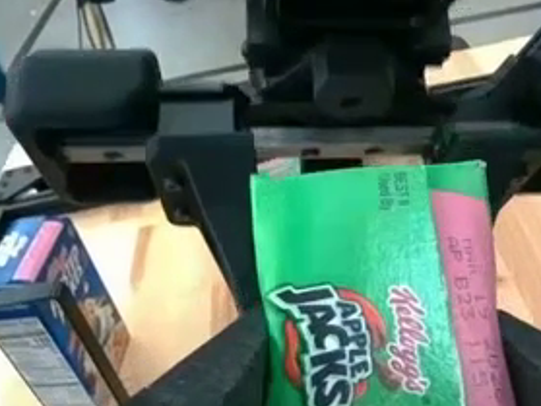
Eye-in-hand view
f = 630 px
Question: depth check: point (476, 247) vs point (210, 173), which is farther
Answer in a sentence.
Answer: It's point (210, 173).

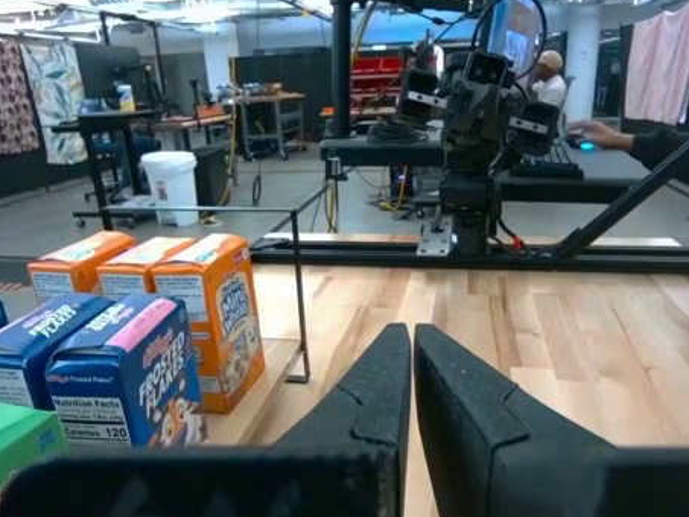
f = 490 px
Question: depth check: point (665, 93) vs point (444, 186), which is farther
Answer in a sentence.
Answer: It's point (665, 93).

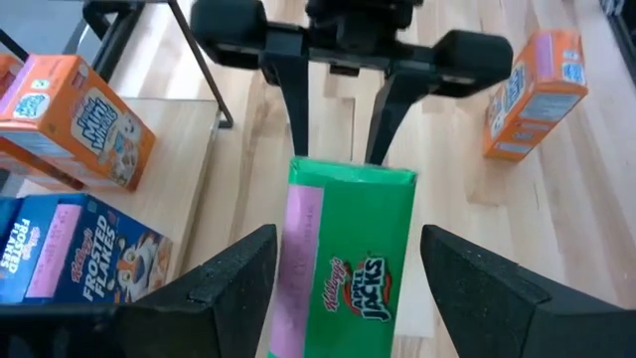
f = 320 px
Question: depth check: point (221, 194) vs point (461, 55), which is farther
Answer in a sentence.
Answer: It's point (221, 194).

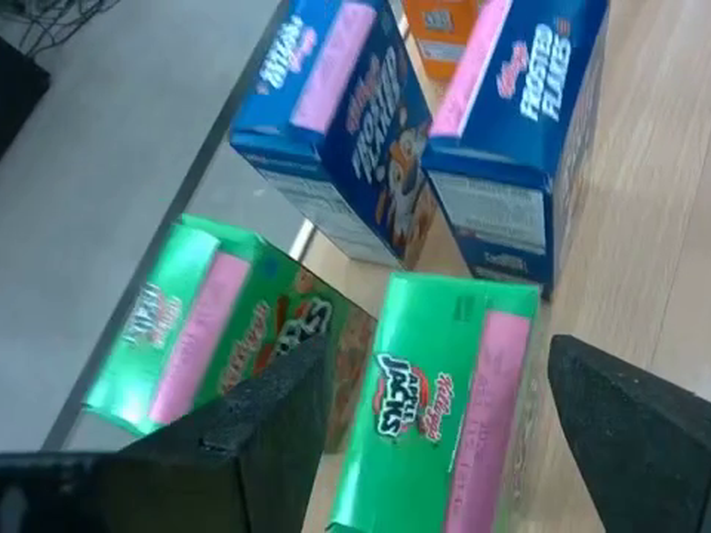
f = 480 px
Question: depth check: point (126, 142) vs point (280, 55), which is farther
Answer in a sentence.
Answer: It's point (126, 142).

